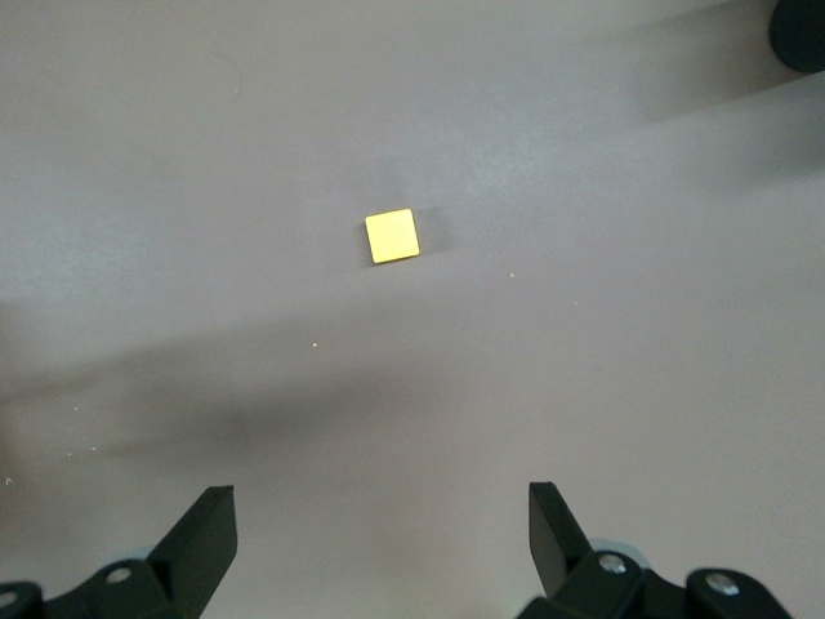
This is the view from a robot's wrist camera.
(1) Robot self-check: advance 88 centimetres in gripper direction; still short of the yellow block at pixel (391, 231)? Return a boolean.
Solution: false
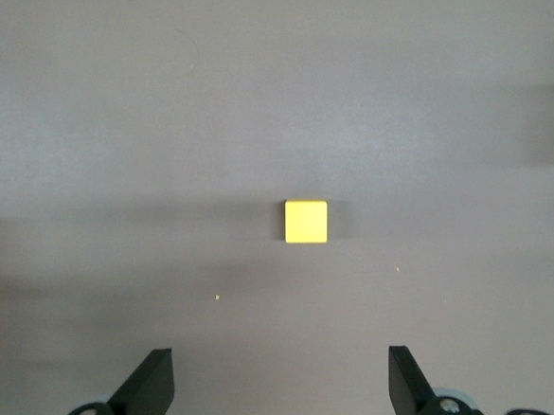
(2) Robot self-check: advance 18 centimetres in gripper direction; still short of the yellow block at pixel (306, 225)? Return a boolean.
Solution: true
